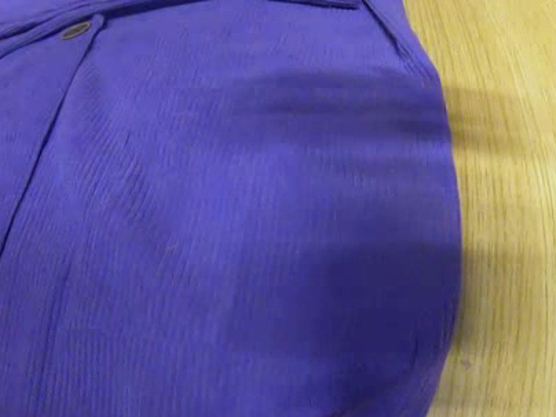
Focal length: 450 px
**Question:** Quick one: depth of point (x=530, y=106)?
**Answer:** Approximately 189 mm.

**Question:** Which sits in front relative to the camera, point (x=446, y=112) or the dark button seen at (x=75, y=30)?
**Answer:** Point (x=446, y=112).

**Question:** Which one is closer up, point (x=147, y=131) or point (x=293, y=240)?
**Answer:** Point (x=293, y=240).

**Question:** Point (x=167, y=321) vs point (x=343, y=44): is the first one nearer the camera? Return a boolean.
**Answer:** True

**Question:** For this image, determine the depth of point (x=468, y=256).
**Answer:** Approximately 147 mm.

